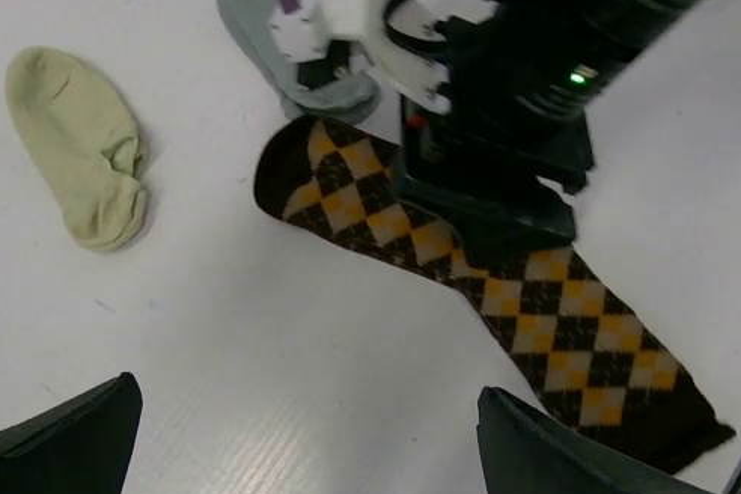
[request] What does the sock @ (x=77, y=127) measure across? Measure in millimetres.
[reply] 72
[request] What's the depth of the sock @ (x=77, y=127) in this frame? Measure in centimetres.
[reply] 41
